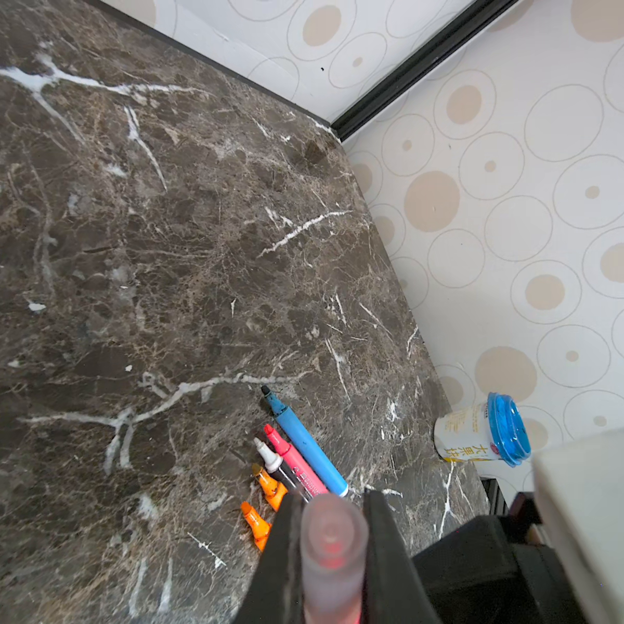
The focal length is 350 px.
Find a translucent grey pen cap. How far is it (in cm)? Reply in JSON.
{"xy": [333, 523], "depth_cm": 8.0}
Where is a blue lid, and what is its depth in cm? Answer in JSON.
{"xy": [509, 436], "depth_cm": 46.8}
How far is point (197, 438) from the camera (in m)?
0.238
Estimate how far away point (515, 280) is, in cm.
61.9
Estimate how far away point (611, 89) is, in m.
0.514
